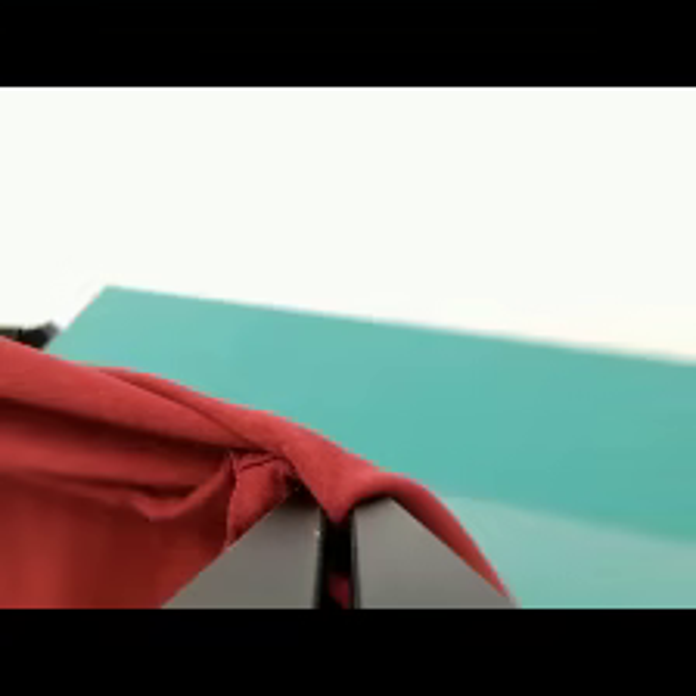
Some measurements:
Question: Where along the depth axis is pixel column 256, row 567, counting from the camera (mm)? Return JSON.
Answer: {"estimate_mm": 117}

Question: distance pixel column 234, row 576 and pixel column 256, row 567
Report lengths in mm. Return JSON.
Answer: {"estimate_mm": 5}

Question: camera to pixel column 424, row 567 distance pls
Report lengths in mm. Return JSON.
Answer: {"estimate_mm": 119}

